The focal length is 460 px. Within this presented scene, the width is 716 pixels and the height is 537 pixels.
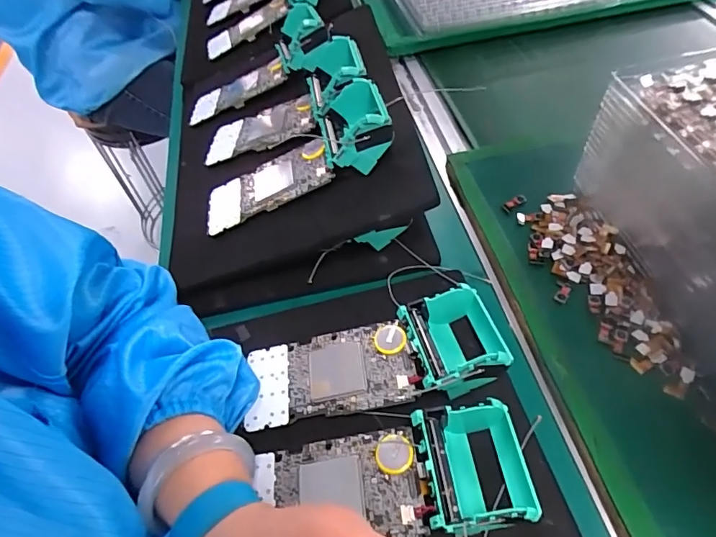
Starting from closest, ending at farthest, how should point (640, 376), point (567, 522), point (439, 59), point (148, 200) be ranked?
point (567, 522)
point (640, 376)
point (439, 59)
point (148, 200)

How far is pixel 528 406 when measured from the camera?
1.048ft

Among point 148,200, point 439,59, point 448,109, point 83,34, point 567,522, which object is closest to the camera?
point 567,522

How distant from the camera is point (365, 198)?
0.383 metres

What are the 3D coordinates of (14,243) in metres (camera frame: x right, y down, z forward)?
(-0.190, -0.014, 0.254)

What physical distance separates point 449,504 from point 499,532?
0.044m

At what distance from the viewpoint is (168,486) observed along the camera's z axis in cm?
25.7

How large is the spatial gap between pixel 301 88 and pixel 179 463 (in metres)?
0.375

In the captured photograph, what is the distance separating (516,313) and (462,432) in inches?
4.41

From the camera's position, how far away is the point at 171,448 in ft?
0.883

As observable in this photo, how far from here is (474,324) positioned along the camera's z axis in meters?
0.361

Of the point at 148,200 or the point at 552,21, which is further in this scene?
the point at 148,200

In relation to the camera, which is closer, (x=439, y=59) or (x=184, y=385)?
(x=184, y=385)

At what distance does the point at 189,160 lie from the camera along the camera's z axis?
0.505m

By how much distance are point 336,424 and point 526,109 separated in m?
0.512

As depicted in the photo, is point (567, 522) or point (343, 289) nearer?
point (567, 522)

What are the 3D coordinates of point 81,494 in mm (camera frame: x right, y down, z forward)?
(-127, 104, 212)

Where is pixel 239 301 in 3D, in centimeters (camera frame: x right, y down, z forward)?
(-10.5, 3.0, 40.7)

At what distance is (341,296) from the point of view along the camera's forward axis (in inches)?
15.79

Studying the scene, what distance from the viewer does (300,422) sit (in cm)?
32.5

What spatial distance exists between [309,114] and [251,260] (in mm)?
155

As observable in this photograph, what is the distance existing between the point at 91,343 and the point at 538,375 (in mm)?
312

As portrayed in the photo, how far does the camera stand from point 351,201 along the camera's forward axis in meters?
0.386
